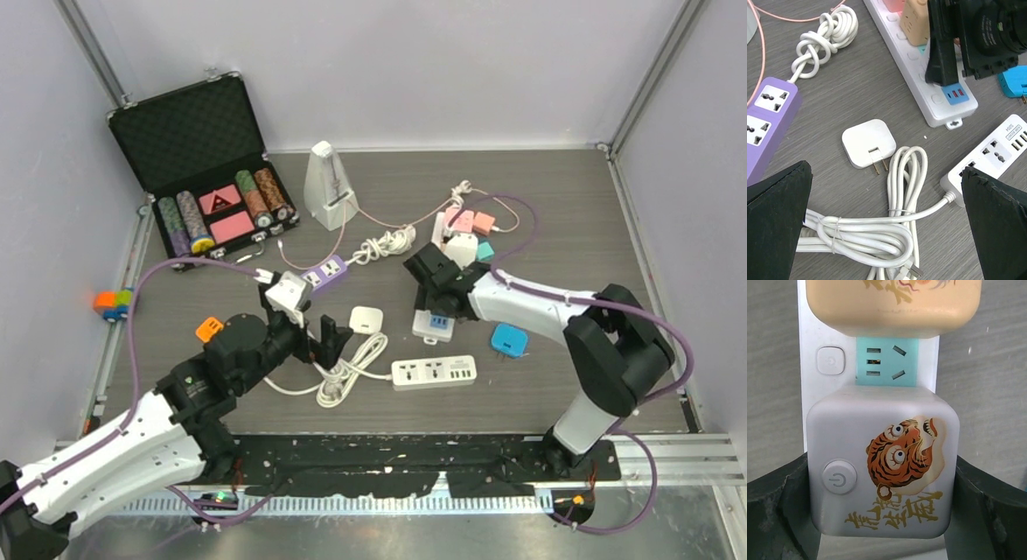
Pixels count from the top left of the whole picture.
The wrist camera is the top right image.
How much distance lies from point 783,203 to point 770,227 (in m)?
0.01

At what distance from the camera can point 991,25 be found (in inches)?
9.30

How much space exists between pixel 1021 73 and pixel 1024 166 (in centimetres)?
16.5

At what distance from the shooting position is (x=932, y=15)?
0.28 m

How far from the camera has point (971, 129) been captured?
0.39 m

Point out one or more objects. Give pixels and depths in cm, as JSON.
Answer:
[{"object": "white adapter", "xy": [869, 142], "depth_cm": 33.7}]

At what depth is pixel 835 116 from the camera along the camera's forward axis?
365 millimetres

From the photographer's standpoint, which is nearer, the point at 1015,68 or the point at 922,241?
the point at 922,241

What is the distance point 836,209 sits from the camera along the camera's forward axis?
1.026ft

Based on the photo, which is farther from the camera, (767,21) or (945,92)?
(767,21)

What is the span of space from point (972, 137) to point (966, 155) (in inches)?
1.31

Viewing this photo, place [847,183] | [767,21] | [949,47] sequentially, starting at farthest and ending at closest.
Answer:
[767,21]
[847,183]
[949,47]

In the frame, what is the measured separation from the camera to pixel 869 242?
251 mm

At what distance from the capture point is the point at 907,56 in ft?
1.28

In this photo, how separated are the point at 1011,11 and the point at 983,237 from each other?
19.3 cm

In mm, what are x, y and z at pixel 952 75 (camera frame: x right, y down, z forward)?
(79, -78, 303)

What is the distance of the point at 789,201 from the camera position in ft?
0.38

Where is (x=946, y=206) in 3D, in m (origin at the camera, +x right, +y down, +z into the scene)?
(0.079, 0.089, 0.332)
